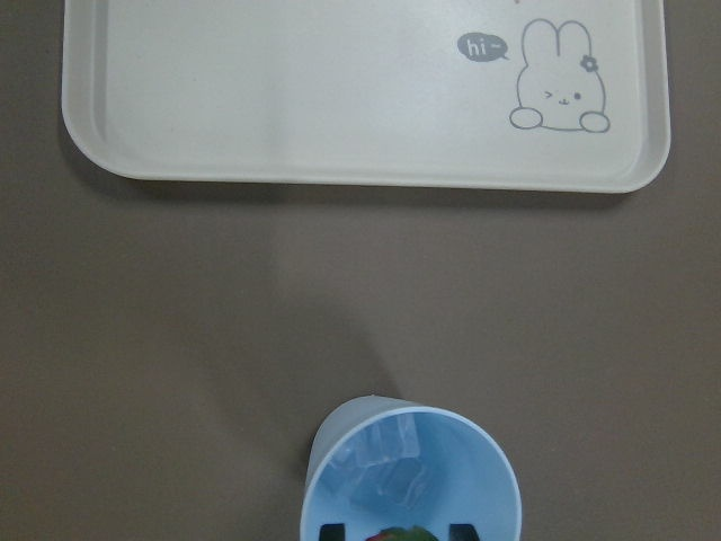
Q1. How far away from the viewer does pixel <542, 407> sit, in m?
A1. 0.275 meters

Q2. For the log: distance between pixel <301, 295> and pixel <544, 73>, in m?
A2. 0.179 meters

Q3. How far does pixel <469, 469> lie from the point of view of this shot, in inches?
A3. 8.1 inches

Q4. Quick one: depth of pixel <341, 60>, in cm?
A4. 26.6 centimeters

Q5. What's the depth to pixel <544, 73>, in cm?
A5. 28.7 centimeters

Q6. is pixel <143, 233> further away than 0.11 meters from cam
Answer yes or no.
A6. Yes

